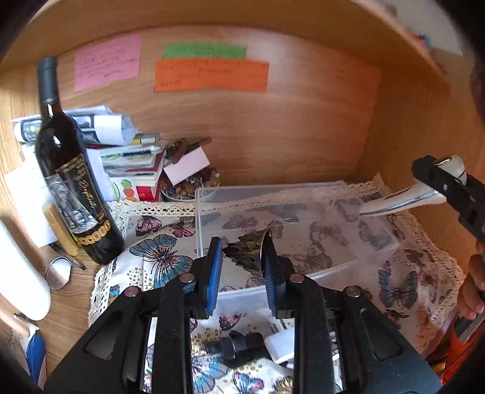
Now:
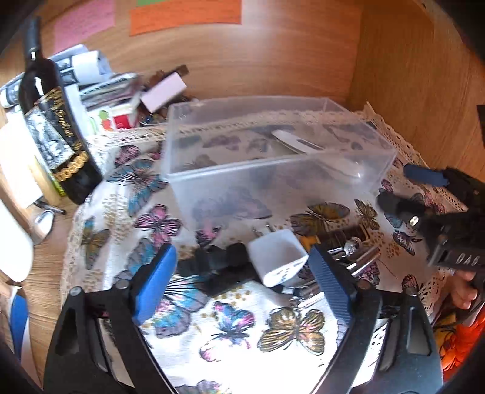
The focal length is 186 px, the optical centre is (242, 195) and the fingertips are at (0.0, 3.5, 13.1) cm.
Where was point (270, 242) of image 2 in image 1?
[282, 337]
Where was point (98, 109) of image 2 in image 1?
[120, 177]
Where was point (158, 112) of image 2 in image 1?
[181, 185]
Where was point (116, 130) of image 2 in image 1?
[139, 201]
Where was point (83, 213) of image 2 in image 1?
[107, 278]
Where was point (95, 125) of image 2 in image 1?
[117, 191]
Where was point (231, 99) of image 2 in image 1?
[254, 187]
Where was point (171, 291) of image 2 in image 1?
[199, 363]
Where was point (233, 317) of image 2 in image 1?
[247, 382]
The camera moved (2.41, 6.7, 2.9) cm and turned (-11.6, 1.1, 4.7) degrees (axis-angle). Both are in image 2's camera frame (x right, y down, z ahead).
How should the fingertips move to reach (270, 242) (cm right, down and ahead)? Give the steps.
Match in image 1: (282, 337)
Lens distortion: too large to triangulate
Depth ≈ 12.8 cm
Right of the camera ≈ 2.0 cm
Down from the camera ≈ 3.4 cm
Offset = (right, down, depth) - fingertips = (2.0, 3.4, 12.8) - (0.0, 3.5, 13.1) = (2.0, -0.1, -0.3) cm
Would the fingertips close on that exact spot? yes
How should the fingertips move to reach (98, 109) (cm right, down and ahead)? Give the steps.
Match in image 1: (120, 177)
Lens distortion: too large to triangulate
Depth ≈ 18.0 cm
Right of the camera ≈ -20.3 cm
Down from the camera ≈ -12.1 cm
Offset = (right, down, depth) - fingertips = (-20.3, -12.1, 18.0) - (0.0, 3.5, 13.1) = (-20.3, -15.6, 4.9) cm
Would the fingertips close on that exact spot? no
